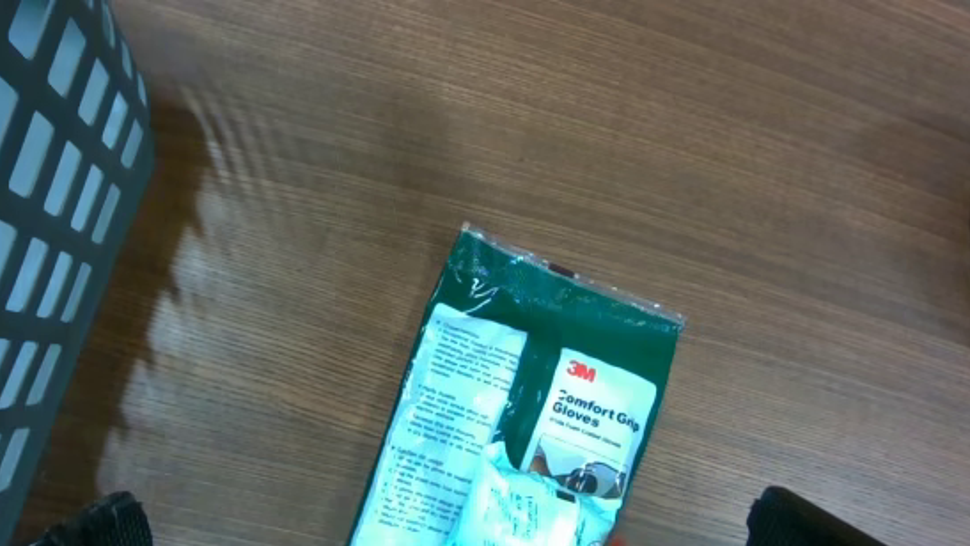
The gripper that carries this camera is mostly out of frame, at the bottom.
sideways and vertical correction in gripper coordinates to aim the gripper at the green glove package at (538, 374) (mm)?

You'd move 46mm to the right and 86mm down.

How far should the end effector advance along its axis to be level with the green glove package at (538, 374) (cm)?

About 18.7cm, forward only.

